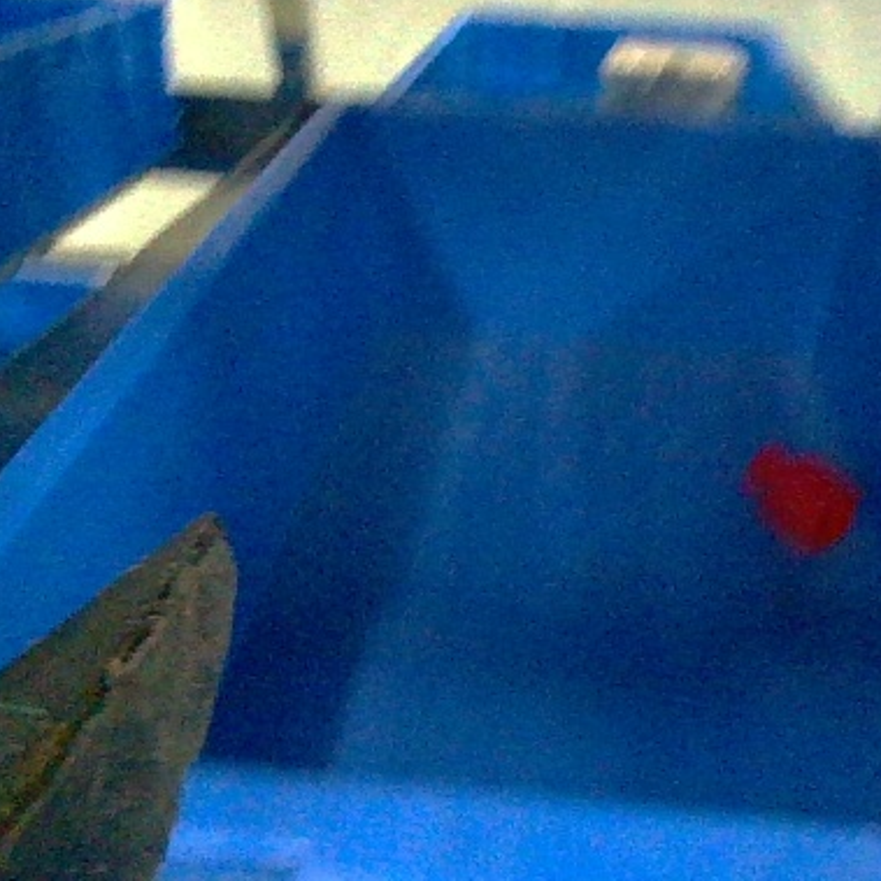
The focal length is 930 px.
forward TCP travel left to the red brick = 31cm
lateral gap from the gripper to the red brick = right: 13cm
